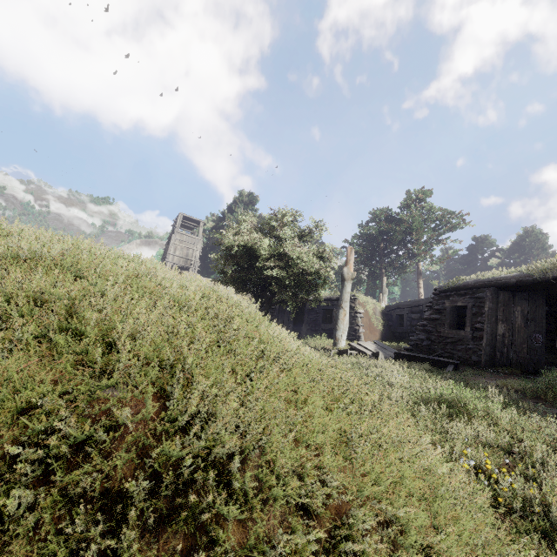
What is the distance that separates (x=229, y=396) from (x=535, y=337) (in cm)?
970

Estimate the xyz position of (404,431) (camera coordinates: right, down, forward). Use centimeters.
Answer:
(97, 118, 215)

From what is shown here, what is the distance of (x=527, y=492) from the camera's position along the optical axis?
2.53m

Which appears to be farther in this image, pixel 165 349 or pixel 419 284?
pixel 419 284

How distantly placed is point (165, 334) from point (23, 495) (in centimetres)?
100

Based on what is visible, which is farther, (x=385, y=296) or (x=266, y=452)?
(x=385, y=296)

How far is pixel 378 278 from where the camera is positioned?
3025cm

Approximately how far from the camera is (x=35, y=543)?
1067 millimetres

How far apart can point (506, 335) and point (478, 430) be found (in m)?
6.01

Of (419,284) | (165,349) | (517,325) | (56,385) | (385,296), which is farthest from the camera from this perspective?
(419,284)

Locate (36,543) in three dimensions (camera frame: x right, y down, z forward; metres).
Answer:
(-0.90, 0.99, 1.04)

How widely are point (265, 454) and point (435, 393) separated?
14.5 feet

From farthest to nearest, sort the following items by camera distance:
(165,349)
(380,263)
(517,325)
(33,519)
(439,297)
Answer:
(380,263), (439,297), (517,325), (165,349), (33,519)

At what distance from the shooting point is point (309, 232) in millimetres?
14883

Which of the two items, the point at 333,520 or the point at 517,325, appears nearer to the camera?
the point at 333,520

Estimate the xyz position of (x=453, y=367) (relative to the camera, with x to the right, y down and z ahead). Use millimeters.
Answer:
(5116, 2603, 8125)

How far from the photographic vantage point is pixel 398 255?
29.1 meters

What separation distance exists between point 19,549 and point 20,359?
32.0 inches

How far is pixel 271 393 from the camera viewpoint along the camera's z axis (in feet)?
6.06

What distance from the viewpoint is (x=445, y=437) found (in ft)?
12.7

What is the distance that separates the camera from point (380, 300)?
18156 mm

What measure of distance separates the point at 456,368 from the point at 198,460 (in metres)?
9.04

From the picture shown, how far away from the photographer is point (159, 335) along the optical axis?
1.89 m
